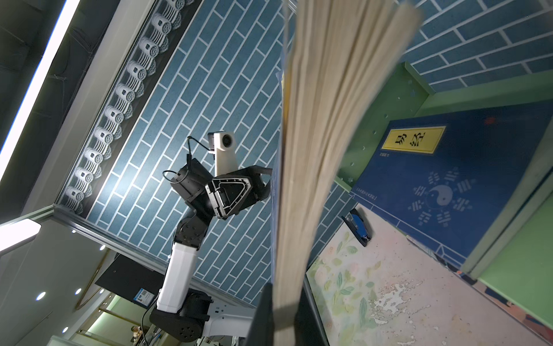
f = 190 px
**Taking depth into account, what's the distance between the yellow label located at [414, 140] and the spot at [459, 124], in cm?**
Close to 5.3 cm.

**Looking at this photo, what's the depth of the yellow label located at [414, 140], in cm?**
Roughly 25.0 cm from the viewpoint.

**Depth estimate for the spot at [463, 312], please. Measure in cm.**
I'd estimate 35.9 cm.

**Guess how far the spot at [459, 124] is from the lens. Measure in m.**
Around 0.199 m.

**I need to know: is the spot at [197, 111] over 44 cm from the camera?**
yes

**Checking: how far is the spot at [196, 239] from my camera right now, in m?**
Looks like 0.398 m.

